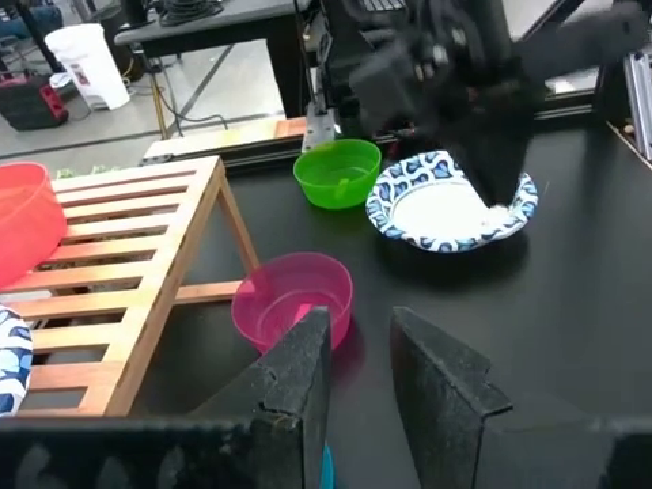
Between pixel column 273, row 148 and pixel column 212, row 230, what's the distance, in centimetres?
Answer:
Estimated: 19.6 centimetres.
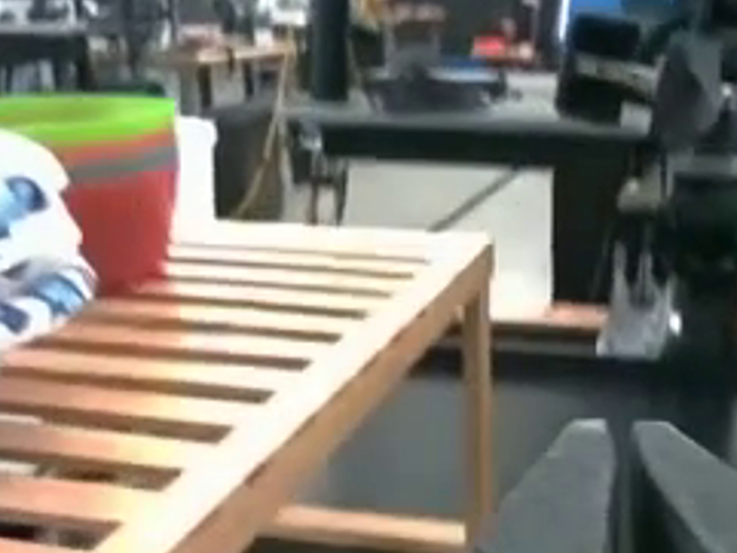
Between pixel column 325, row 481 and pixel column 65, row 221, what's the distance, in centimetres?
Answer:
Estimated: 37.7 centimetres.
